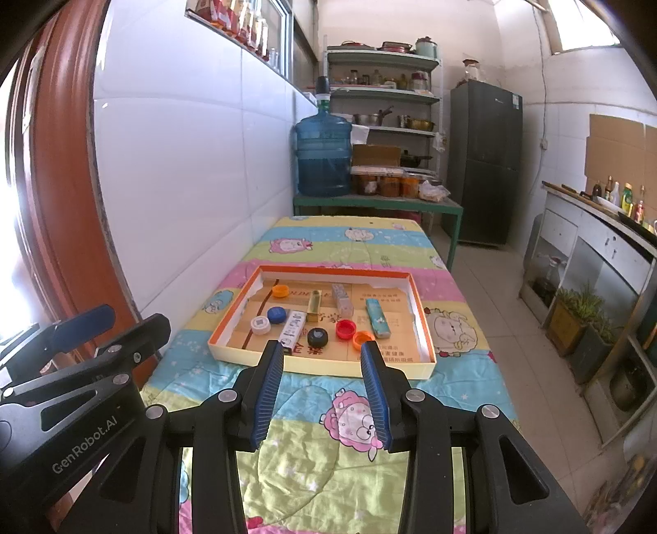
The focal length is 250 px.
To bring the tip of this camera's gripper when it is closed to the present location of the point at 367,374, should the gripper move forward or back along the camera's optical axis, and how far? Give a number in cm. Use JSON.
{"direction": "back", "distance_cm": 2.6}

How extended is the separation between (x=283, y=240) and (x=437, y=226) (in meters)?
2.120

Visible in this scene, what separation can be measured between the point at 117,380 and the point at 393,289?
462 millimetres

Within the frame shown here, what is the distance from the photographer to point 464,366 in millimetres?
307

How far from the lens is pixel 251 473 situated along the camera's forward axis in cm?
19.5

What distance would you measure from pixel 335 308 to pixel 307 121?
0.960m

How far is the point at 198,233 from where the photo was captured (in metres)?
0.437

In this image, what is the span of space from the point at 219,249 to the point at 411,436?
0.531 metres

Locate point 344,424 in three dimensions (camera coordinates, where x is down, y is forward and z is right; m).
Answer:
(0.159, 0.249, 0.023)

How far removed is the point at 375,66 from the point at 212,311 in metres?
2.589

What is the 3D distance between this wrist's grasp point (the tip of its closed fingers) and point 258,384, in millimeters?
50

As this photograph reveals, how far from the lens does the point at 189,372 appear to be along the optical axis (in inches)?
11.94

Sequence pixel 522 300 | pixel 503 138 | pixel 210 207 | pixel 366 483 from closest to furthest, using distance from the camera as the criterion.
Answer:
pixel 366 483
pixel 210 207
pixel 522 300
pixel 503 138

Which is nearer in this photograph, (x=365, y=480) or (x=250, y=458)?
(x=365, y=480)

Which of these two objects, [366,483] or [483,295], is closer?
[366,483]

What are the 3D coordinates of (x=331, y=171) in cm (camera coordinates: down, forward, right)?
(-51.3, 111.5, 4.1)

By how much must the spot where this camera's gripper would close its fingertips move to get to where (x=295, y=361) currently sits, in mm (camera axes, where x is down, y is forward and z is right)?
(61, 169, -35)

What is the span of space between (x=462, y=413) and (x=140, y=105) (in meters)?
0.449

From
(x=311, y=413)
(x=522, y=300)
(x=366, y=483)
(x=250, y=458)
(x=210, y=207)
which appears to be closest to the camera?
(x=366, y=483)

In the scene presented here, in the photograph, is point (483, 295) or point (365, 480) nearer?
point (365, 480)

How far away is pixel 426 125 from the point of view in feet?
5.619

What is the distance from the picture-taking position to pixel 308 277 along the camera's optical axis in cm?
49.8

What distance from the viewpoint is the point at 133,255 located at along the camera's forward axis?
0.904ft

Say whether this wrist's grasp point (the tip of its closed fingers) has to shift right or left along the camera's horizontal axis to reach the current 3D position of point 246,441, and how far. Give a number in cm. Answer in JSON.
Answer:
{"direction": "left", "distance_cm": 2.5}

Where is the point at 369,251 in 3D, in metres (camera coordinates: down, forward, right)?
(-0.076, 0.636, 0.118)

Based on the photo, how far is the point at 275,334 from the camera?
14.71 inches

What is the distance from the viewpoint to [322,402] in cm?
27.6
